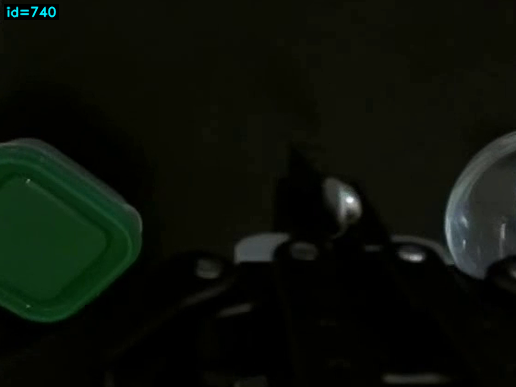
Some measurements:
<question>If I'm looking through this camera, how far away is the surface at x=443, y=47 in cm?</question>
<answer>30.8 cm</answer>
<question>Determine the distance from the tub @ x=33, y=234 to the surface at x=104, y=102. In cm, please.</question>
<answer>7.2 cm</answer>
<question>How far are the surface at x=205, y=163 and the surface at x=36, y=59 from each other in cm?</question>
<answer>9.6 cm</answer>
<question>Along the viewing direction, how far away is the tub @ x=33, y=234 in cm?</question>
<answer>31.7 cm</answer>
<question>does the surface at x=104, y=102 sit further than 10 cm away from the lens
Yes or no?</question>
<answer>Yes</answer>
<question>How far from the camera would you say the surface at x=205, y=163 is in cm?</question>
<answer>33.9 cm</answer>
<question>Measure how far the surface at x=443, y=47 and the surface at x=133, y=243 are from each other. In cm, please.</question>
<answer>16.8 cm</answer>
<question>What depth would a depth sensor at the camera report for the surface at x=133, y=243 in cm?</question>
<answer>32.1 cm</answer>
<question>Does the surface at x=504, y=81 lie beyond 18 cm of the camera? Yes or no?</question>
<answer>Yes</answer>
